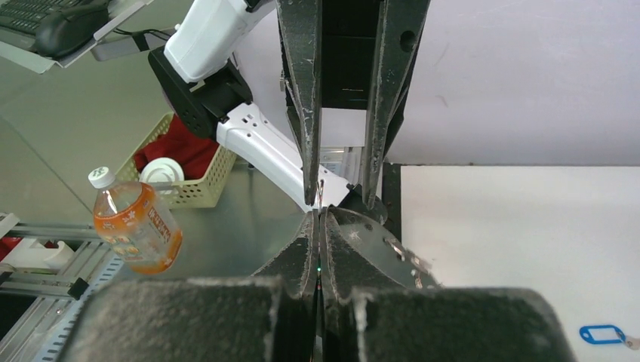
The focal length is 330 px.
Would a small pan to the right move the basket near 185,170 closer to the edge of the picture?
Yes.
If you stood beside the camera facing the same way as the lens, which side is the bottle near 136,226 on, right or left?
Left.
